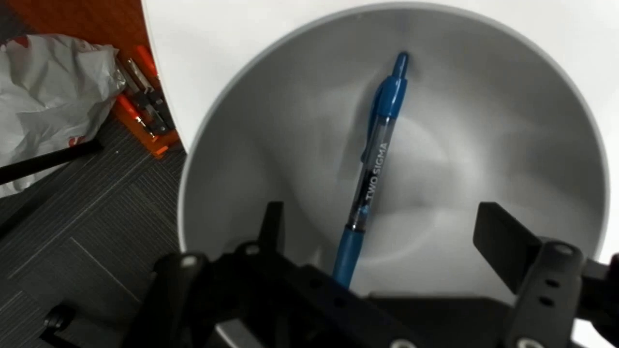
deeper of the surface at (175, 162) and the surface at (323, 241)	the surface at (175, 162)
the surface at (101, 68) depth from viewpoint	79.5 cm
3D distance between the surface at (570, 49) and the surface at (101, 68)	87.8 cm
